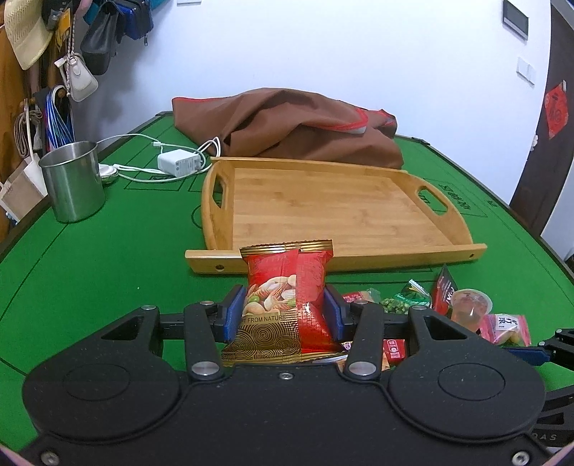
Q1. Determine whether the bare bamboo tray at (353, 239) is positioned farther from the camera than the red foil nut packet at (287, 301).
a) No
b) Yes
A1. b) Yes

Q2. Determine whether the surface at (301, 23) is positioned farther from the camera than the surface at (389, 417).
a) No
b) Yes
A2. b) Yes

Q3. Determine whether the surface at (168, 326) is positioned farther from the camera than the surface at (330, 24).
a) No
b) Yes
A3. a) No

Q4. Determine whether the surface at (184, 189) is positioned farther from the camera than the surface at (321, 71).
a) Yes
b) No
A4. b) No

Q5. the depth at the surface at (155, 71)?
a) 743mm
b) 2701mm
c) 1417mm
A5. a) 743mm

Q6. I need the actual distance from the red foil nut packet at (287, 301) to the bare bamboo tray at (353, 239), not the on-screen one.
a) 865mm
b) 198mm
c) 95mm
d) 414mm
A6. b) 198mm

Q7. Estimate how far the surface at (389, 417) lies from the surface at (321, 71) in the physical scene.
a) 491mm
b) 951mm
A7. b) 951mm

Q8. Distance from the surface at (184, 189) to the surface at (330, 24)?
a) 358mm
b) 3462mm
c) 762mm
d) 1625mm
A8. c) 762mm

